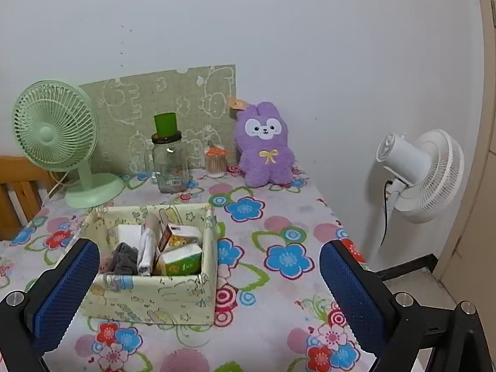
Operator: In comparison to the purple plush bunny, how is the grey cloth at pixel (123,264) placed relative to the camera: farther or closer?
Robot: closer
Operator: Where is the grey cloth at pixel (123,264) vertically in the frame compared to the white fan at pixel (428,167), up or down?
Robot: down
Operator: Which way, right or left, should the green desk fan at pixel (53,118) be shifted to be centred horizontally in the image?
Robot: right
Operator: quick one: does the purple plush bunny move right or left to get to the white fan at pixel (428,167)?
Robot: right
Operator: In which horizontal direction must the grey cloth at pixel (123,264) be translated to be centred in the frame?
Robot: right
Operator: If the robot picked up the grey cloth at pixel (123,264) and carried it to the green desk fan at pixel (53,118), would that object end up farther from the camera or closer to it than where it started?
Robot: farther
